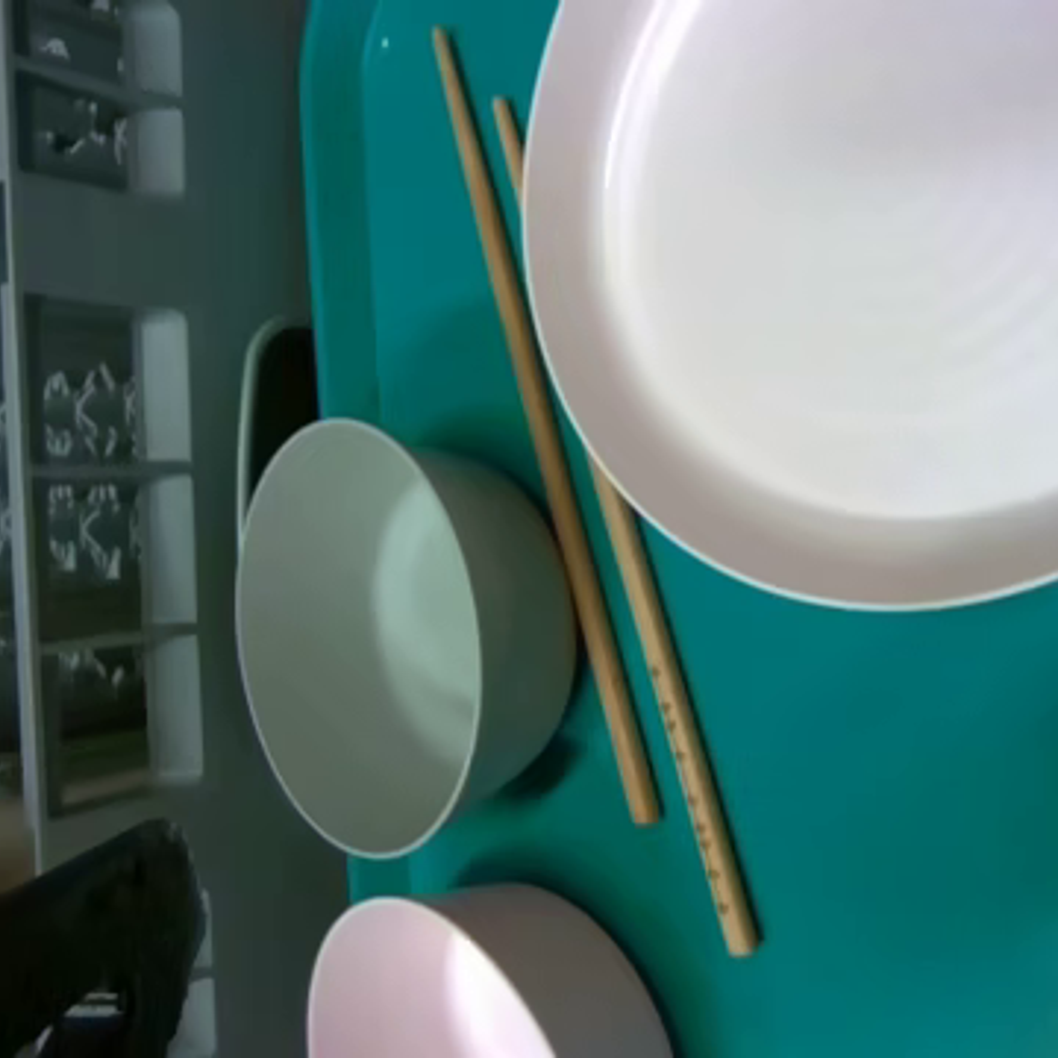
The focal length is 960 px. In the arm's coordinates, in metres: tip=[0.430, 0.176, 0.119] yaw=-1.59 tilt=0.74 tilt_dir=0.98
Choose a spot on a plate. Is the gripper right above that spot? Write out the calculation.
Plate: pixel (968, 251)
Where the gripper would land: (1027, 672)
Gap right in the picture ≈ -0.014 m
Gap up in the picture ≈ 0.085 m
Picture right, in the arm's axes = (cos(yaw), sin(yaw)) = (cos(-1.59), sin(-1.59)) = (-0.019, -1.000)
Picture up, in the arm's axes = (-sin(yaw), cos(yaw)) = (1.000, -0.019)
Move = gap right × picture right + gap up × picture up = -0.014 × (-0.019, -1.000) + 0.085 × (1.000, -0.019) = (0.085, 0.012) m
Goal = tip + move = (0.430, 0.176) + (0.085, 0.012) = (0.515, 0.188) m
Length of the move = √(0.085² + 0.012²) = 0.086 m
Lined up (within 0.02 m)? 0.086 ≥ 0.02, so no
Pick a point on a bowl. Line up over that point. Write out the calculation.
Bowl: pixel (401, 592)
Where the gripper would land: (1027, 672)
Gap right in the picture ≈ -0.202 m
Gap up in the picture ≈ -0.001 m
Picture right, in the arm's axes = (cos(yaw), sin(yaw)) = (cos(-1.59), sin(-1.59)) = (-0.019, -1.000)
Picture up, in the arm's axes = (-sin(yaw), cos(yaw)) = (1.000, -0.019)
Move = gap right × picture right + gap up × picture up = -0.202 × (-0.019, -1.000) + (-0.001) × (1.000, -0.019) = (0.003, 0.202) m
Goal = tip + move = (0.430, 0.176) + (0.003, 0.202) = (0.433, 0.378) m
Length of the move = √(0.003² + 0.202²) = 0.202 m
Lined up already (within 0.02 m)? 0.202 ≥ 0.02, so no
